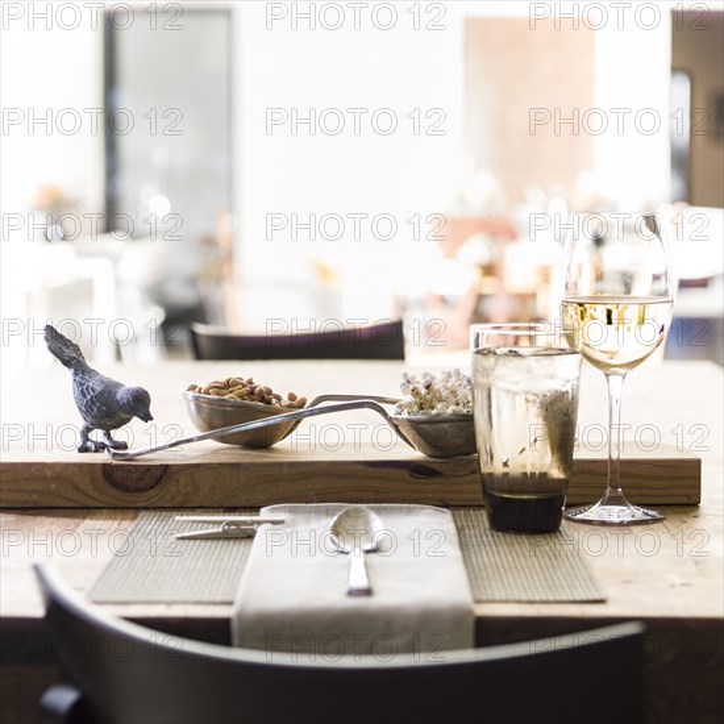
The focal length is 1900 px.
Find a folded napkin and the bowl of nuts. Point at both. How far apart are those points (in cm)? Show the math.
Folded napkin: pixel (353, 623), depth: about 140.2 cm
Bowl of nuts: pixel (241, 410), depth: about 177.9 cm
Offset across the image: about 18.2 cm
Depth offset = 177.9 - 140.2 = 37.7 cm
Distance = sqrt(offset across the image^2 + depth offset^2) = sqrt(18.2^2 + 37.7^2) = 41.9 cm
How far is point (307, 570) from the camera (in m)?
1.49
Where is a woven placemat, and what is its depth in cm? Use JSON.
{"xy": [227, 560], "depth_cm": 154.4}
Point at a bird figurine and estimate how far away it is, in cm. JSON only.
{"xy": [98, 396], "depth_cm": 176.2}
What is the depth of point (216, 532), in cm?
160.9
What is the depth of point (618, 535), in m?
1.63
